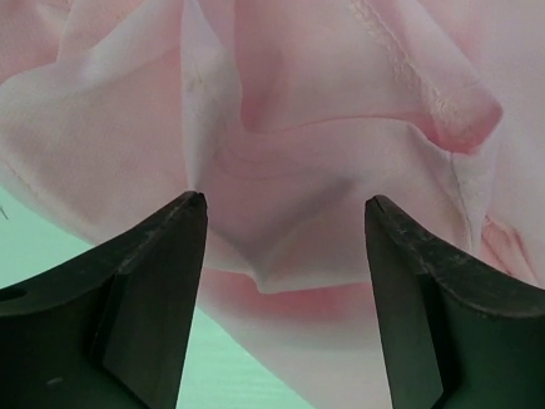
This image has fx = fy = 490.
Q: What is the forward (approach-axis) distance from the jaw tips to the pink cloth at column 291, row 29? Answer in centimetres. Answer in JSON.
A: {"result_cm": 4.9}
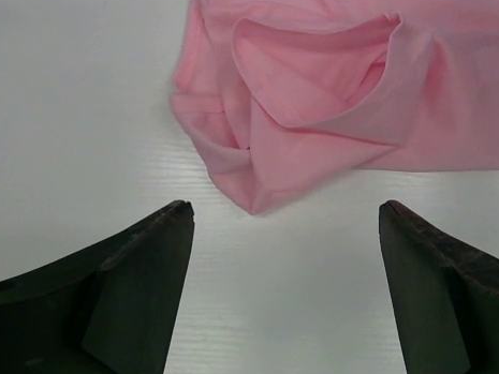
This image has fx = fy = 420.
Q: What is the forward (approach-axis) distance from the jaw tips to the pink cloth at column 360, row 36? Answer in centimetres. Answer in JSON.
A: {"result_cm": 17.2}
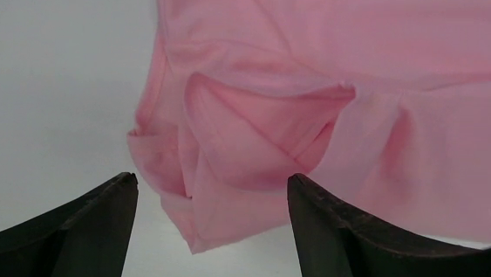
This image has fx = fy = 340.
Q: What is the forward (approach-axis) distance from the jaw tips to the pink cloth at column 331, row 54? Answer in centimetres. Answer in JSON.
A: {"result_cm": 12.2}
